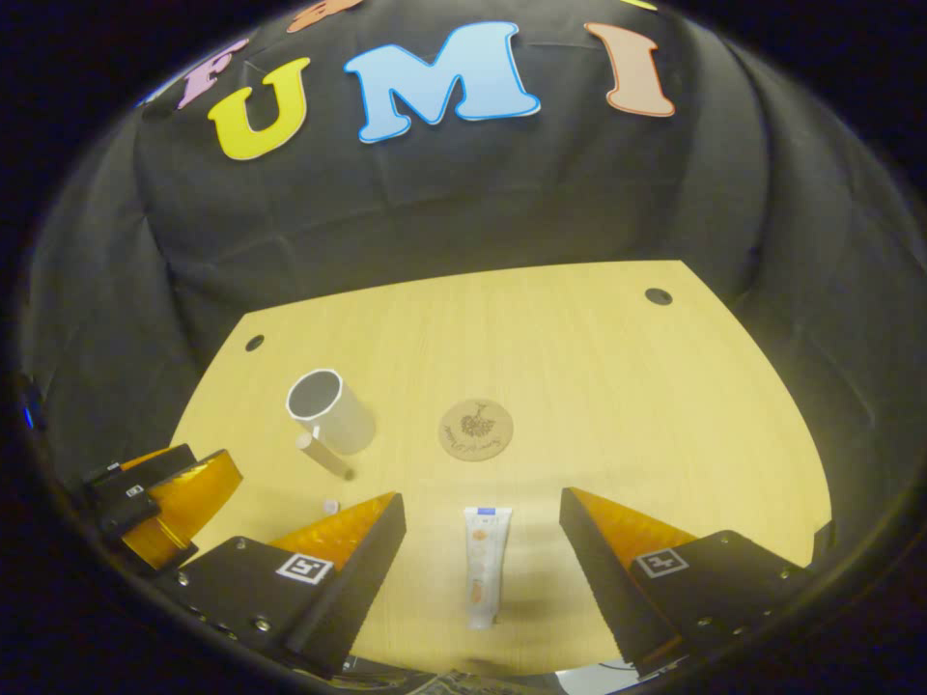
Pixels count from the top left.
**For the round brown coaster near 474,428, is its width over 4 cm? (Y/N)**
Y

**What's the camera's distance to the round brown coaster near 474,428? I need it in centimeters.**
Approximately 39.1 cm

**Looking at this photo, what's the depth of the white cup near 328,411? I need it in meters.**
Approximately 0.316 m

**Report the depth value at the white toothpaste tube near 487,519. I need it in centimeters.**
Approximately 29.1 cm

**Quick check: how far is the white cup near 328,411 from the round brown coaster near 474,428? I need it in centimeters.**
Approximately 18.4 cm

